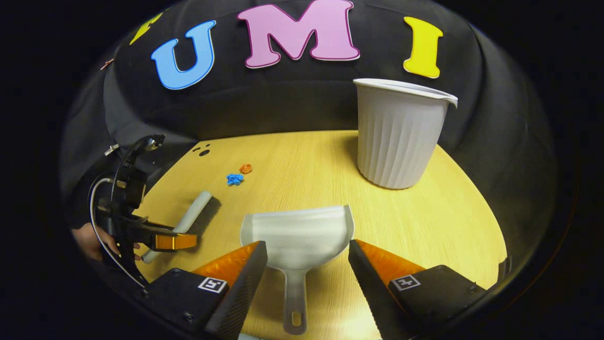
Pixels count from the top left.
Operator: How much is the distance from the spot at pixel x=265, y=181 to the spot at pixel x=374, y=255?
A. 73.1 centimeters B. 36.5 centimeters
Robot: B
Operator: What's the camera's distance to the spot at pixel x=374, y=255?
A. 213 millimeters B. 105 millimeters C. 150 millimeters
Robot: B
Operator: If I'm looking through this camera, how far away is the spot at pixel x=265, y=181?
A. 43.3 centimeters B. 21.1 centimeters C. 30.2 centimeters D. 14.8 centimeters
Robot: A
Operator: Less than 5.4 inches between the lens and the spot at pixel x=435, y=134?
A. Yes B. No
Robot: B
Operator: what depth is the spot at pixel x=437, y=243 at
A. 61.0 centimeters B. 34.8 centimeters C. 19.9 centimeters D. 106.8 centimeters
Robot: C
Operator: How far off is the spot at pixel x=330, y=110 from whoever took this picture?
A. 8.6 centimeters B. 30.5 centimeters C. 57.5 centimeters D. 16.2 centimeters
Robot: C
